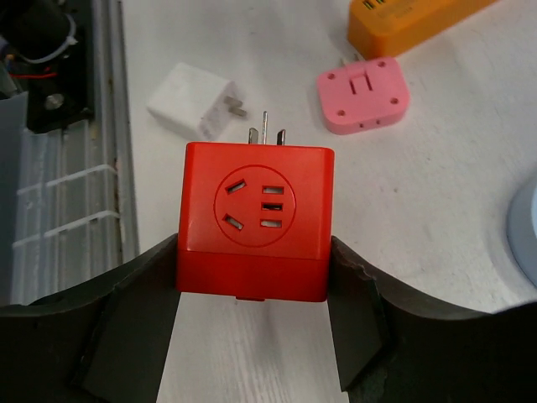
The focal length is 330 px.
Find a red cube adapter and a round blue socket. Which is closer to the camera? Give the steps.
Red cube adapter: at (256, 222), depth ≈ 12.1 cm
Round blue socket: at (523, 210), depth ≈ 19.6 cm
Depths: 12.1 < 19.6
Answer: red cube adapter
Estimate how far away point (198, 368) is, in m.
0.221
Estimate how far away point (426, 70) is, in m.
0.267
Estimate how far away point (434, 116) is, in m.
0.251
